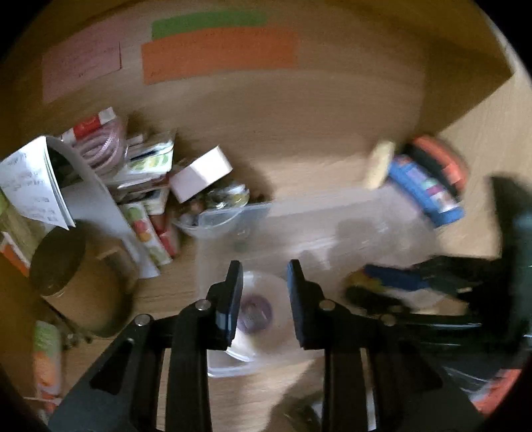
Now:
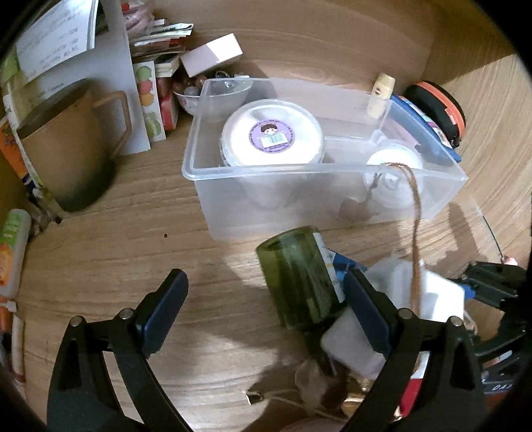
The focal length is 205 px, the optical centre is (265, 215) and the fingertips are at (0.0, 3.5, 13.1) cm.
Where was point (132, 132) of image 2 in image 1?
[138, 268]
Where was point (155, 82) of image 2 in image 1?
[148, 221]
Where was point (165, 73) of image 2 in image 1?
[156, 210]
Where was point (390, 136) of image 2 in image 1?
[389, 223]
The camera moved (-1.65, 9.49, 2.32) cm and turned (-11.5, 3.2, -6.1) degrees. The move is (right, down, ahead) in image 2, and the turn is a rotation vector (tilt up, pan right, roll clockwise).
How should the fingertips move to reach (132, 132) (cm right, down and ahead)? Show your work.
Same point in image 1: (138, 268)
Lens distortion: too large to triangulate
Estimated depth ≈ 18.3 cm
Right of the camera ≈ -15.1 cm
Down from the camera ≈ -9.4 cm
From the fingertips = (right, down, depth) − fingertips = (-15.1, -9.4, 18.3) − (0.0, 3.5, 13.1) = (-15.1, -12.9, 5.2) cm
Between the fingers? no
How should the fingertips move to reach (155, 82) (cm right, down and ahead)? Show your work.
Same point in image 1: (148, 221)
Lens distortion: too large to triangulate
Estimated depth ≈ 15.8 cm
Right of the camera ≈ -11.5 cm
Down from the camera ≈ -13.9 cm
From the fingertips = (right, down, depth) − fingertips = (-11.5, -13.9, 15.8) − (0.0, 3.5, 13.1) = (-11.5, -17.4, 2.7) cm
Between the fingers? no
